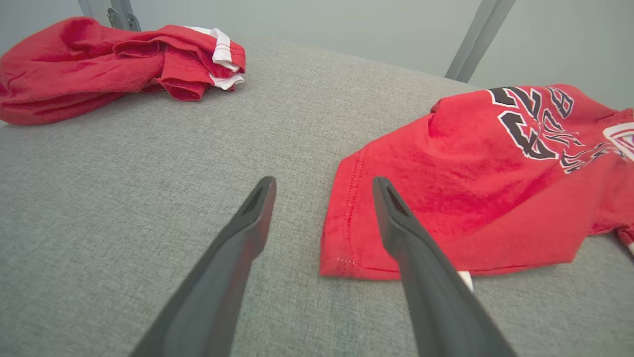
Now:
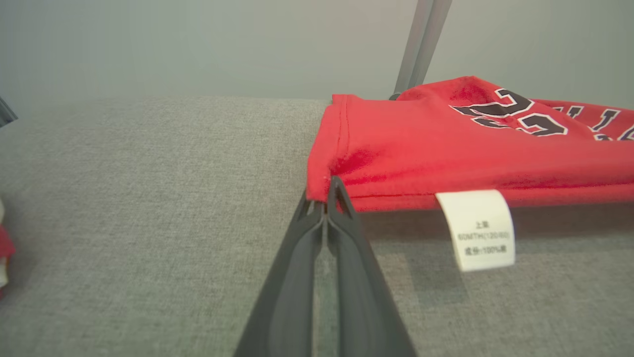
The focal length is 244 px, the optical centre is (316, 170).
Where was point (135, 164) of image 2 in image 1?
[284, 62]
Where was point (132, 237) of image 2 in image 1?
[289, 86]
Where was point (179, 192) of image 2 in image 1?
[309, 76]
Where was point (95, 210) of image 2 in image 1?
[269, 73]
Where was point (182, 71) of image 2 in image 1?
[281, 32]
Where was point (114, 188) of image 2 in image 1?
[276, 68]
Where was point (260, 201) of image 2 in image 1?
[350, 88]
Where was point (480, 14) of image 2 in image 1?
[532, 31]
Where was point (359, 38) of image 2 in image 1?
[424, 33]
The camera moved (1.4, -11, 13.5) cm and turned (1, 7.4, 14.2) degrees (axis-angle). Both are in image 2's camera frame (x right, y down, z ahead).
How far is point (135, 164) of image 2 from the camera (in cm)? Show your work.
Same point in image 1: (284, 62)
Lens distortion: small
With the camera's turn undone = (284, 62) rotated by (-1, -7.4, -14.2) degrees = (226, 79)
Parallax in x = 226 - 135 = 91 px
Pixels from centre = 226 - 316 = -90 px
Depth = (focal length * move right - pixels from centre * move ahead) / parallax = (244 * 1.4 - (-90) * 13.5) / 91 = (341.6 - (-1215)) / 91 = 1556.6 / 91 = 17.1 cm
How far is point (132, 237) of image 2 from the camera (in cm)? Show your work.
Same point in image 1: (289, 86)
Lens distortion: small
With the camera's turn undone = (289, 86) rotated by (-1, -7.4, -14.2) degrees = (237, 102)
Parallax in y = 102 - 237 = -135 px
Pixels from centre = 102 - 170 = -68 px
Depth = (focal length * move down - pixels from centre * move ahead) / parallax = (244 * (-11) - (-68) * 13.5) / (-135) = (-2684 - (-918)) / (-135) = -1766 / (-135) = 13.1 cm
